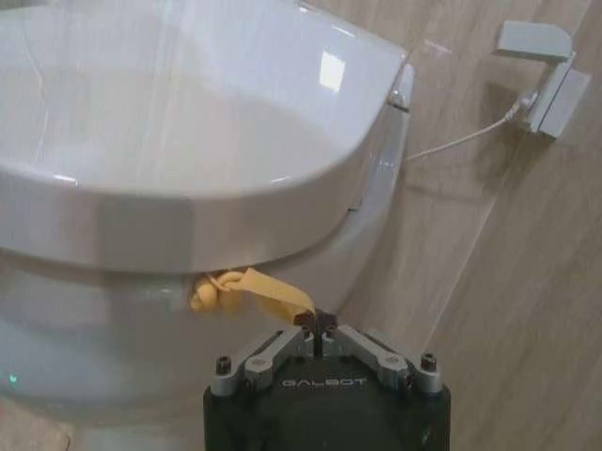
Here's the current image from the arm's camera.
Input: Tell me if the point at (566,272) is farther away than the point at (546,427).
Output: yes
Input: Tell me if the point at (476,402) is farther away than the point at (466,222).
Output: no
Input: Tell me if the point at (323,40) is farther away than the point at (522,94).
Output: no
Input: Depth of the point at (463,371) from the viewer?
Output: 55.0 centimetres
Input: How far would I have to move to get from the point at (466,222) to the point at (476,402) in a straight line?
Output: 30.3 centimetres
